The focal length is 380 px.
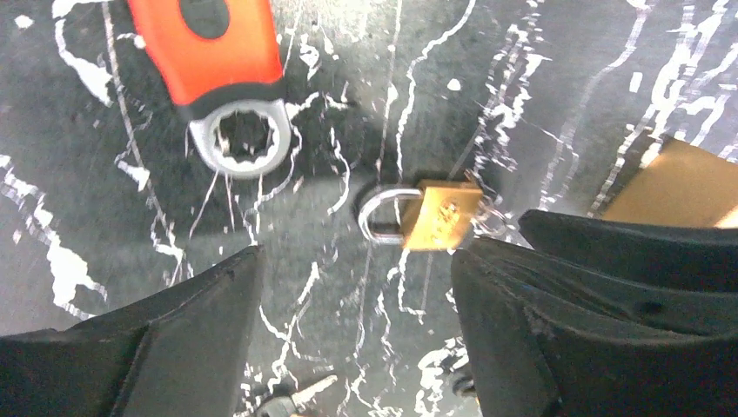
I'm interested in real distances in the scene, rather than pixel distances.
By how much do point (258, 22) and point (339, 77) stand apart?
0.037 metres

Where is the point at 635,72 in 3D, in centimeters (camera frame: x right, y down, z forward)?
(13.1, -6.7, 17.8)

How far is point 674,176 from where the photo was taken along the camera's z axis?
0.697 feet

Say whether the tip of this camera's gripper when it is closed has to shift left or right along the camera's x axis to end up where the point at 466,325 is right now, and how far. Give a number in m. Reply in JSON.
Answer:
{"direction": "right", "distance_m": 0.038}

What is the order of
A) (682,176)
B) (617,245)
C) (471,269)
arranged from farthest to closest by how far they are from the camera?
(682,176) > (617,245) > (471,269)

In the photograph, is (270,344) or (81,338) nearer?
(81,338)

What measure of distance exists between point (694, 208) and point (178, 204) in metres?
0.256

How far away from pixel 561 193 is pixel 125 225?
0.216m

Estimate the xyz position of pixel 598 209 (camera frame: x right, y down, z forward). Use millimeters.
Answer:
(150, -2, 236)

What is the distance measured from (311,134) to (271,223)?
0.144 ft

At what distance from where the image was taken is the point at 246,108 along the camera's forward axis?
0.119 metres

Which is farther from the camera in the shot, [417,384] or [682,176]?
[417,384]

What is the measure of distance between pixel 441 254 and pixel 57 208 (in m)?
0.174

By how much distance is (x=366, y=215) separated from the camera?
0.577 ft

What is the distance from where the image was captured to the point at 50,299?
149 mm

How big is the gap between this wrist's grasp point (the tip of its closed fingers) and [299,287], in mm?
55

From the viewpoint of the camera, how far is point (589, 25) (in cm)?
15.4

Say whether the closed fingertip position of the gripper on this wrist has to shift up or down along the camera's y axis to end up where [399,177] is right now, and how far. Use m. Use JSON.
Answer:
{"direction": "up", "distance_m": 0.033}

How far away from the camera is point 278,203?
15.7 cm

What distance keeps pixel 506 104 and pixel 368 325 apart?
0.478ft

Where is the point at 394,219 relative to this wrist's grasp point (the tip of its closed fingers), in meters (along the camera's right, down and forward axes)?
(0.018, -0.014, 0.034)

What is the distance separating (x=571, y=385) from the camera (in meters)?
0.064

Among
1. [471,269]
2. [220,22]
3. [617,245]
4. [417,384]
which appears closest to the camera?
[220,22]

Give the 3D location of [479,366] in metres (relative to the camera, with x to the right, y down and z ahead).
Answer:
(0.035, 0.046, 0.112)

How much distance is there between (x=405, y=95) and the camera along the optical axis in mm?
147

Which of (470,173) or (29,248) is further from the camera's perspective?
(470,173)

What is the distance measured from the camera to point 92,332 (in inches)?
2.54
